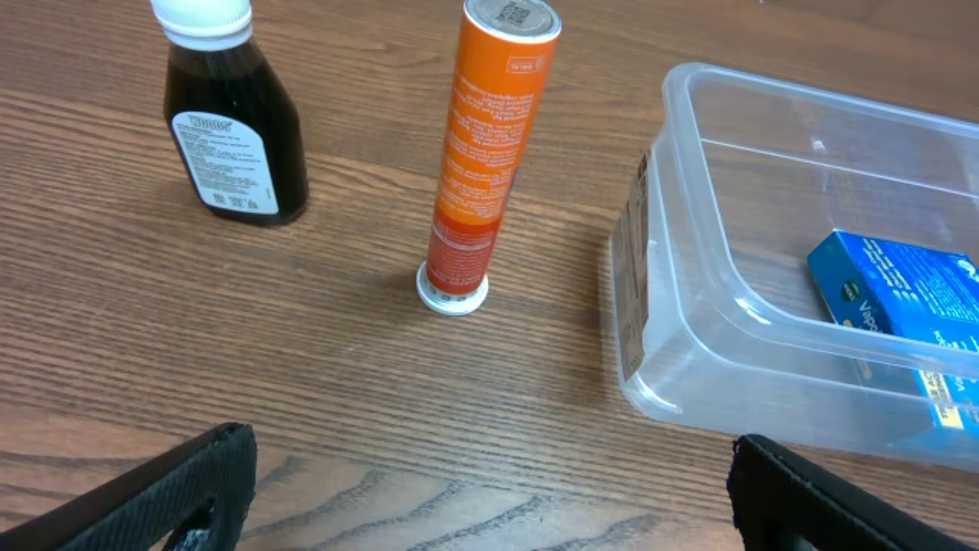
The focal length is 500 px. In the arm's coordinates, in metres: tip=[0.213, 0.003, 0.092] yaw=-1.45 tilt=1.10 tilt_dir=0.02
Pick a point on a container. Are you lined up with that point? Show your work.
Container: pixel (690, 352)
Where the gripper would land if it went straight down: (431, 539)
Error right in the image ≈ 0.080 m
Error up in the image ≈ 0.051 m
Image right, in the arm's axes = (cos(yaw), sin(yaw)) = (cos(-1.45), sin(-1.45)) = (0.121, -0.993)
Image up, in the arm's axes = (-sin(yaw), cos(yaw)) = (0.993, 0.121)
Move = error right * image right + error up * image up = 0.080 * (0.121, -0.993) + 0.051 * (0.993, 0.121) = (0.060, -0.073) m
Goal = tip + move = (0.213, 0.003) + (0.060, -0.073) = (0.273, -0.070) m
Length of the move = sqrt(0.060^2 + (-0.073)^2) = 0.094 m
Lined up (within 0.02 m)? 0.094 >= 0.02, so no
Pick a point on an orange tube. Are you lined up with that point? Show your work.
Orange tube: pixel (490, 153)
Where the gripper would land if it went straight down: (431, 539)
Error right in the image ≈ 0.001 m
Error up in the image ≈ 0.095 m
Image right, in the arm's axes = (cos(yaw), sin(yaw)) = (cos(-1.45), sin(-1.45)) = (0.121, -0.993)
Image up, in the arm's axes = (-sin(yaw), cos(yaw)) = (0.993, 0.121)
Move = error right * image right + error up * image up = 0.001 * (0.121, -0.993) + 0.095 * (0.993, 0.121) = (0.094, 0.011) m
Goal = tip + move = (0.213, 0.003) + (0.094, 0.011) = (0.307, 0.014) m
Length of the move = sqrt(0.094^2 + 0.011^2) = 0.095 m
Lined up (within 0.02 m)? 0.095 >= 0.02, so no
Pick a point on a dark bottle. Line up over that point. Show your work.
Dark bottle: pixel (230, 124)
Where the gripper would land if it went straight down: (431, 539)
Error right in the image ≈ -0.095 m
Error up in the image ≈ 0.131 m
Image right, in the arm's axes = (cos(yaw), sin(yaw)) = (cos(-1.45), sin(-1.45)) = (0.121, -0.993)
Image up, in the arm's axes = (-sin(yaw), cos(yaw)) = (0.993, 0.121)
Move = error right * image right + error up * image up = -0.095 * (0.121, -0.993) + 0.131 * (0.993, 0.121) = (0.119, 0.110) m
Goal = tip + move = (0.213, 0.003) + (0.119, 0.110) = (0.332, 0.113) m
Length of the move = sqrt(0.119^2 + 0.110^2) = 0.162 m
Lined up already (within 0.02 m)? 0.162 >= 0.02, so no
